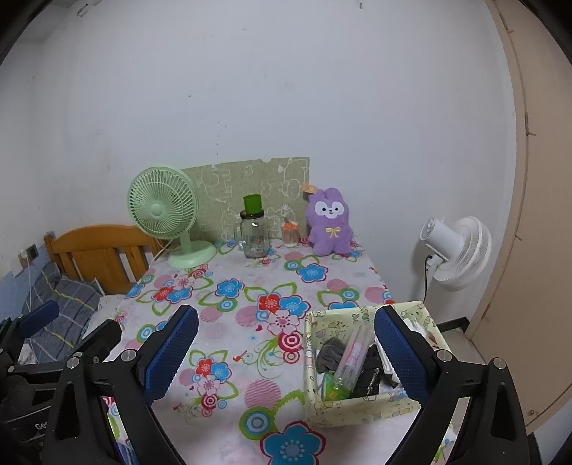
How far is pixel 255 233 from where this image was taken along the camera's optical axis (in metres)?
0.655

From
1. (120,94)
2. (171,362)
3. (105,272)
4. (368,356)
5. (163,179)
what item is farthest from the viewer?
(105,272)

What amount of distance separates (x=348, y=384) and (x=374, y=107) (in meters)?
0.769

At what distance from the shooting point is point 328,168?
2.365 feet

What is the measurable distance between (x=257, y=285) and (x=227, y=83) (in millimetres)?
637

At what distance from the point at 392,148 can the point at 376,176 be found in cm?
12.4

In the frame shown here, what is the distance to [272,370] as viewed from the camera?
32.2cm

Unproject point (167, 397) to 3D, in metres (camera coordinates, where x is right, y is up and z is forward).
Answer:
(-0.194, -0.265, 0.256)

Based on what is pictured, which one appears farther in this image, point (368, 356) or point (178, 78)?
point (178, 78)

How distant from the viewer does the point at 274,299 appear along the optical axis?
495 millimetres

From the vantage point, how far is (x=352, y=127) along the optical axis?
2.184ft

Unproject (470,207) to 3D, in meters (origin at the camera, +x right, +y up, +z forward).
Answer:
(0.825, 0.125, 0.757)

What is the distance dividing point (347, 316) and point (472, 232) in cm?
62.1

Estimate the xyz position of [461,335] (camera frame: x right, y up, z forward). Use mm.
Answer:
(1148, -648, 1022)

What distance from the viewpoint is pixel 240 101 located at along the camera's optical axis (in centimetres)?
63.3

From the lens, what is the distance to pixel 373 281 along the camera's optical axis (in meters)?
0.531

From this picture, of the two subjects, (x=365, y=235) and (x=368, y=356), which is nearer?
(x=368, y=356)

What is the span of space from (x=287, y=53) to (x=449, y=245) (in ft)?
2.741

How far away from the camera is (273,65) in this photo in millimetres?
585

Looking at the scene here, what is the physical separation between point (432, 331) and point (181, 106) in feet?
2.918

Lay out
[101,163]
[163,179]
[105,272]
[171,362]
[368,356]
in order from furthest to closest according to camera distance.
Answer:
[105,272] > [101,163] > [163,179] > [368,356] > [171,362]

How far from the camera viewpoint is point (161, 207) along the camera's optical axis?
0.522 metres

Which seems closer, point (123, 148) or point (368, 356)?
point (368, 356)
